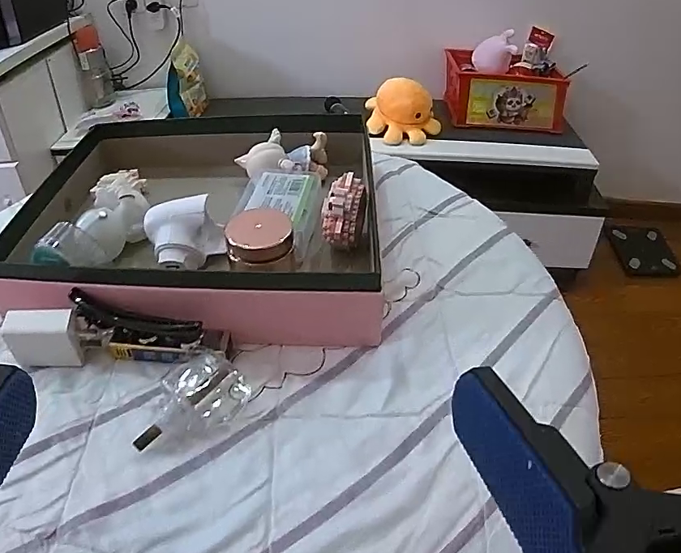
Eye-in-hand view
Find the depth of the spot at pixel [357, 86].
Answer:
1.431 metres.
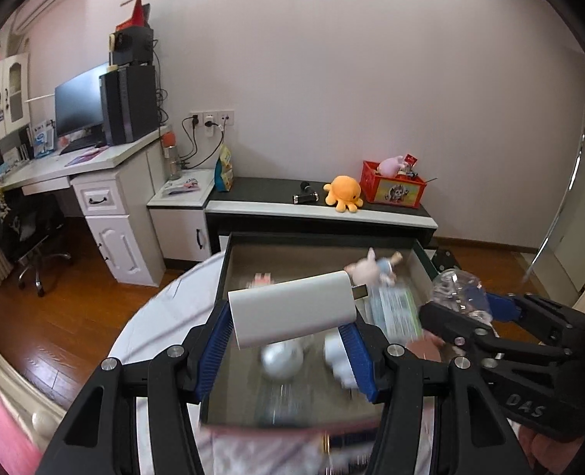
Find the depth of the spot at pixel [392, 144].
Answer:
1.215 metres.
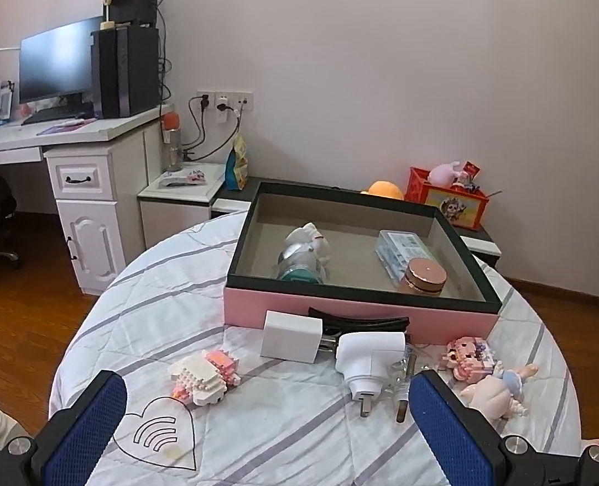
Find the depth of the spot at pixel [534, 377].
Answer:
0.289 metres.
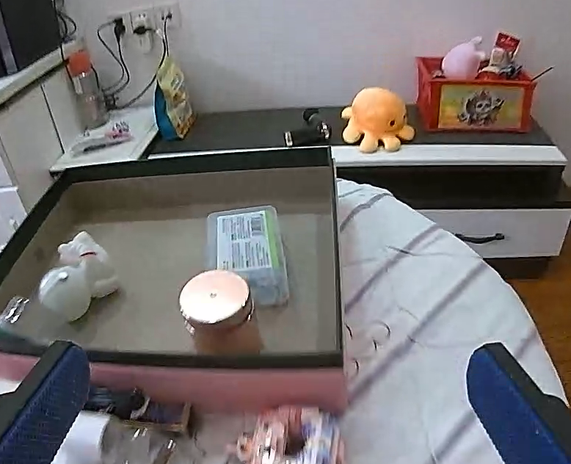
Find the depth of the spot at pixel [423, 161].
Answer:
1.100 metres.
